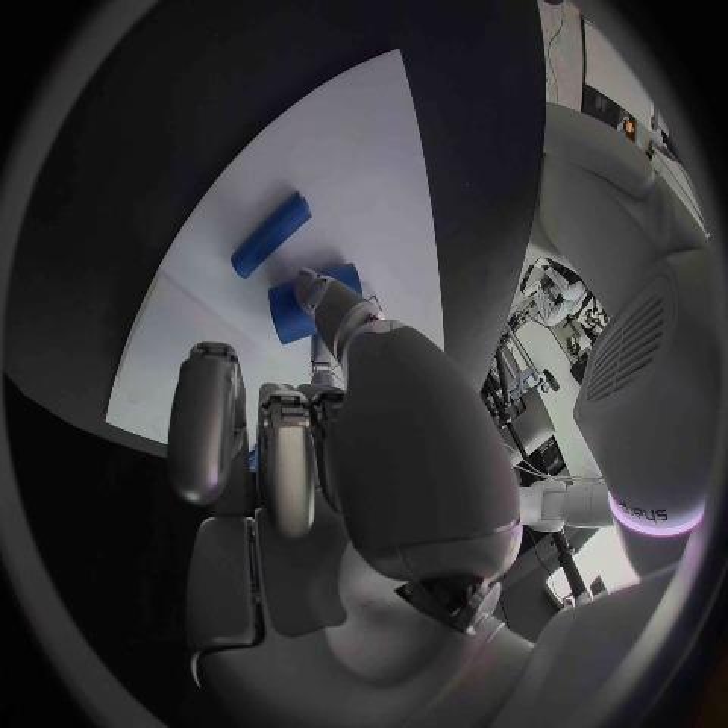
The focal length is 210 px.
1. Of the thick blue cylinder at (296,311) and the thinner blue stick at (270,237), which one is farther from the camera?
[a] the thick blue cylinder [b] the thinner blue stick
[a]
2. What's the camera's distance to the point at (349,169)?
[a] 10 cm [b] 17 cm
[a]
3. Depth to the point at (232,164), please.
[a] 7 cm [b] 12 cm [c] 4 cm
[a]
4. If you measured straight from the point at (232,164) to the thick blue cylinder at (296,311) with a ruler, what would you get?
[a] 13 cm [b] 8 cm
[b]
